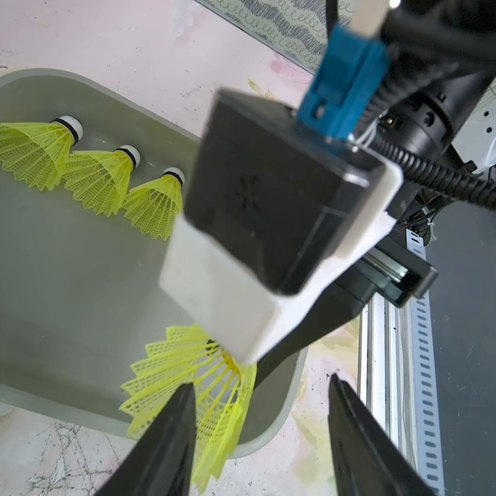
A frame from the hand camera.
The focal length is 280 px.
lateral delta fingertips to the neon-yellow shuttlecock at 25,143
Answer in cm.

Roughly 23.0 cm to the left for the neon-yellow shuttlecock at 25,143.

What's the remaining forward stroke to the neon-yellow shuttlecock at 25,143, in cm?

Roughly 21.8 cm.

